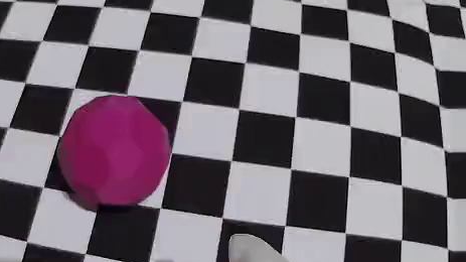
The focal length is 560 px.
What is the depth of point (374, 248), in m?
0.167
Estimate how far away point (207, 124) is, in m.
0.189
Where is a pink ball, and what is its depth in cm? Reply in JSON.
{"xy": [114, 153], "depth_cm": 15.2}
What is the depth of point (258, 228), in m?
0.172
